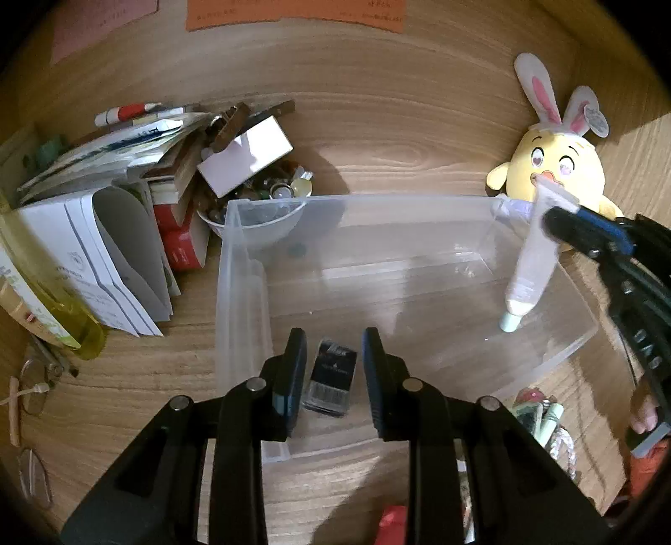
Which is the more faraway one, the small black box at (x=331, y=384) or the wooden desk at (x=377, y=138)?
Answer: wooden desk
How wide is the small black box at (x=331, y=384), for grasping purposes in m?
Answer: 0.026
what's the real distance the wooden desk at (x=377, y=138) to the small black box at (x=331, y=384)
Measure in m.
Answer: 0.252
